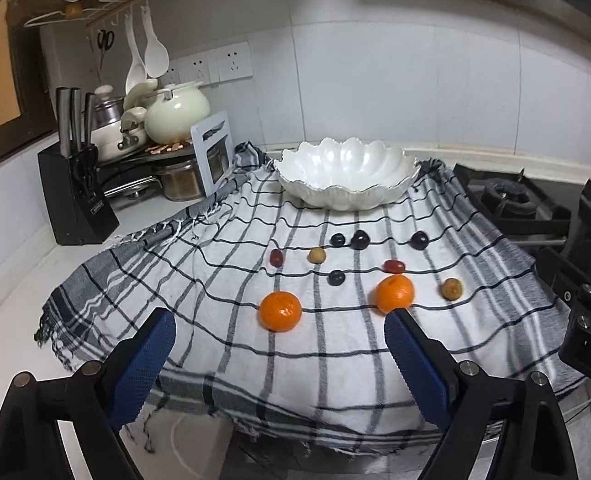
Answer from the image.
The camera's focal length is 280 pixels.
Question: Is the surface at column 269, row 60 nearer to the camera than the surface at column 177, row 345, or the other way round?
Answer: The surface at column 177, row 345.

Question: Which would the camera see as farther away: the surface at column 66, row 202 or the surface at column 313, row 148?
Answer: The surface at column 313, row 148.

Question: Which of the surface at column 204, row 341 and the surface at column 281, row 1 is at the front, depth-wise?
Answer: The surface at column 204, row 341.

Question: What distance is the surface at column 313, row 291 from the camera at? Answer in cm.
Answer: 34.0 centimeters.

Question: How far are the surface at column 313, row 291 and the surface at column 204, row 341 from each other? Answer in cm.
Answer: 14.3 centimeters.

